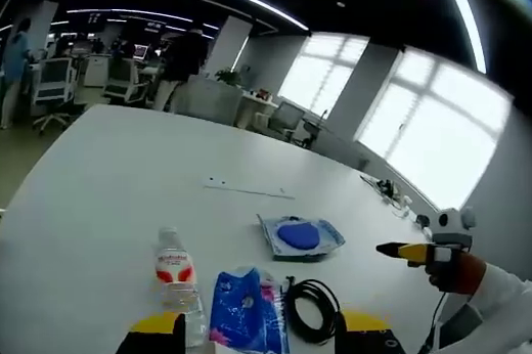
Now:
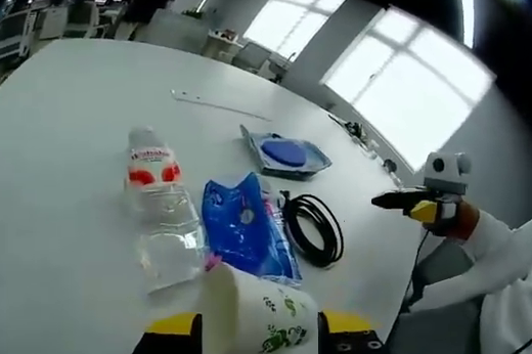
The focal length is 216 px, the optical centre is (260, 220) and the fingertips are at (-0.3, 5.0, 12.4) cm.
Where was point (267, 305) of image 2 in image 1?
out of view
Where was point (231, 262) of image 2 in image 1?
[230, 337]
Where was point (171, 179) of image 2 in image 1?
[185, 279]
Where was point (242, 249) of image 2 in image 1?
[240, 328]
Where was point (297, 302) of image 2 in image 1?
out of view
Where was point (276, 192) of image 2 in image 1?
[281, 279]
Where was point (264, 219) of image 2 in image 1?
[260, 306]
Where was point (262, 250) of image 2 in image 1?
[254, 330]
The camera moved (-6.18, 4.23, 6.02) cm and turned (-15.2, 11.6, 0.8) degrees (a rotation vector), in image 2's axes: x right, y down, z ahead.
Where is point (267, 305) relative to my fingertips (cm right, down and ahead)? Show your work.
Same point in image 1: out of view, so can't triangulate
Depth ≈ 13.0 cm
Right of the camera ≈ 0.5 cm
Down from the camera ≈ 5.4 cm
Offset = (right, down, depth) − fingertips = (0.5, 5.4, 13.0) − (-0.3, 5.0, 12.4) = (0.8, 0.4, 0.6) cm
Would closing now pinch that exact spot? maybe
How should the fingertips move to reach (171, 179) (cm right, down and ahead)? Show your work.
Same point in image 1: (185, 279)
Lens distortion: too large to triangulate
Depth ≈ 16.1 cm
Right of the camera ≈ -7.1 cm
Down from the camera ≈ -3.3 cm
Offset = (right, down, depth) − fingertips = (-7.1, -3.3, 16.1) − (-0.3, 5.0, 12.4) = (-6.8, -8.3, 3.7) cm
Would closing now pinch that exact spot? no
